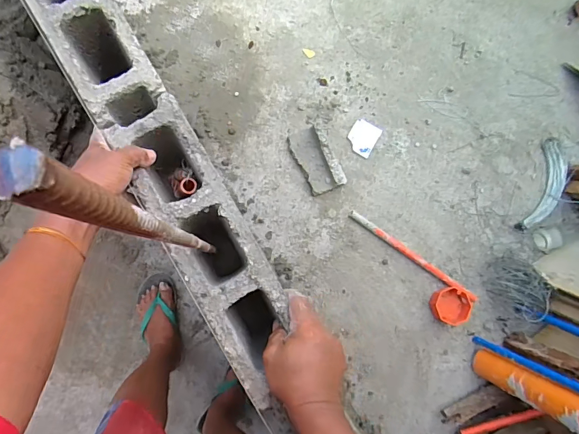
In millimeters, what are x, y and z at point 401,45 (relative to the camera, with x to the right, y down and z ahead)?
(364, -560, 1325)

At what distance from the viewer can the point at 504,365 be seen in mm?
1128

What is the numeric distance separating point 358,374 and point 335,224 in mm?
448

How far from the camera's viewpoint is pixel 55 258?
1.135 ft

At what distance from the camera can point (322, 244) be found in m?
1.22

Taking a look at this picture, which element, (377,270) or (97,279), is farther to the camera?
(377,270)

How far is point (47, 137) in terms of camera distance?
1065 millimetres

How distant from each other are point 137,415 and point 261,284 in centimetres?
38.9

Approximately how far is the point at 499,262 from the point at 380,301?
1.318 ft

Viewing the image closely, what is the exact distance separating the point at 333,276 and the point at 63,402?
834 mm

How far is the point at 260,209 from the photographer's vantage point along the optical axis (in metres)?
1.20

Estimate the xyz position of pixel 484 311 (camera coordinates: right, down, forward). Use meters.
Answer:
(0.604, 0.294, 1.272)

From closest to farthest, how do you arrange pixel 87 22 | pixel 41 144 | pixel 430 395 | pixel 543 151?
pixel 87 22
pixel 41 144
pixel 430 395
pixel 543 151

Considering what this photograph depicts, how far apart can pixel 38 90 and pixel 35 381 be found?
3.293 ft

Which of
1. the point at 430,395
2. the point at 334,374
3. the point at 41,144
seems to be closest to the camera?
the point at 334,374

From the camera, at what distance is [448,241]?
1275 mm

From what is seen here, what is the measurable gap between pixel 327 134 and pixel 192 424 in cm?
92.6

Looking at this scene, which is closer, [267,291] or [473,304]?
[267,291]

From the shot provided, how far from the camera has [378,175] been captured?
4.166 ft

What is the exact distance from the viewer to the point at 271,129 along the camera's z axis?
4.040ft

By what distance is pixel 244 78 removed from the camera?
1235 millimetres

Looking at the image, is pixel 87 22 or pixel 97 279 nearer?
pixel 87 22

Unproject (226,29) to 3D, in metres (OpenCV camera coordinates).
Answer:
(-0.196, -0.583, 1.241)
